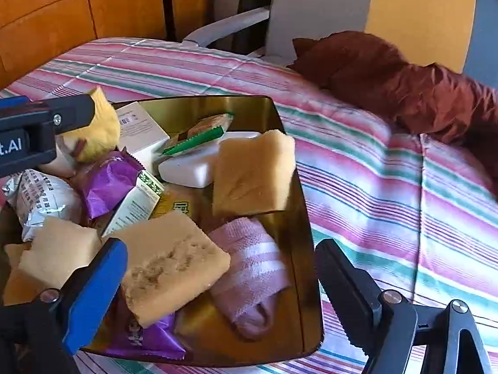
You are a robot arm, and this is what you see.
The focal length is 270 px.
**Nudging the red cloth near <436, 101> so it sits nearer the image's vertical centre line means moving it which way, left or right?**
Left.

**Facing the lens head-on, would the red cloth near <436, 101> be off to your right or left?**
Left.

